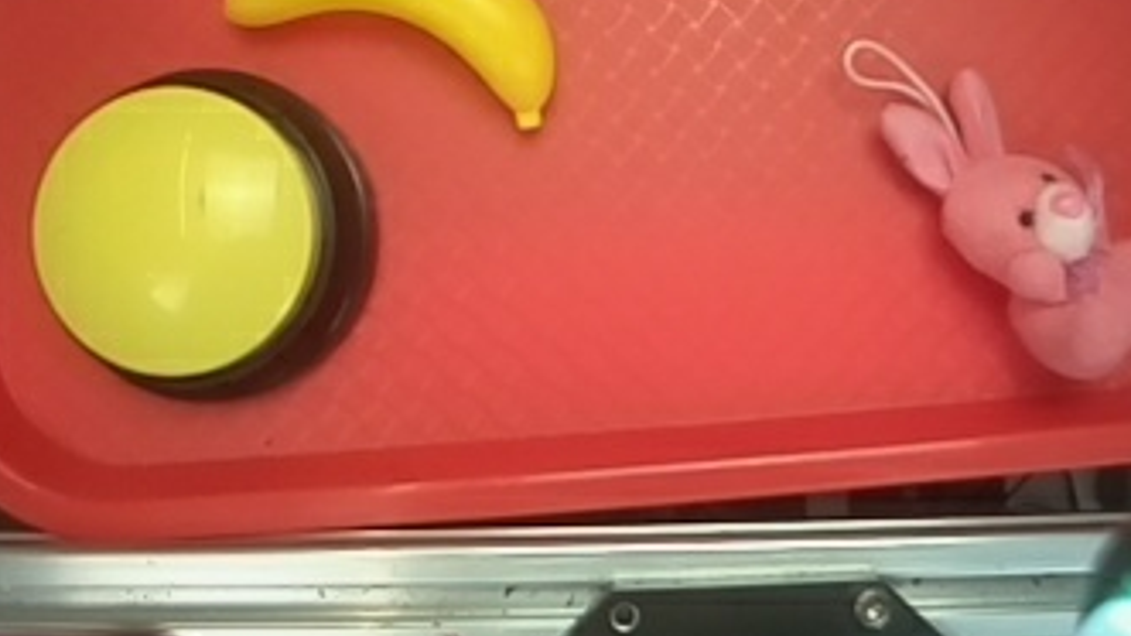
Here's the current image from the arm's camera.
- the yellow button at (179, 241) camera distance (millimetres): 262
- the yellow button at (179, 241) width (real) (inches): 2.7
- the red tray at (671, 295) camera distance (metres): 0.295
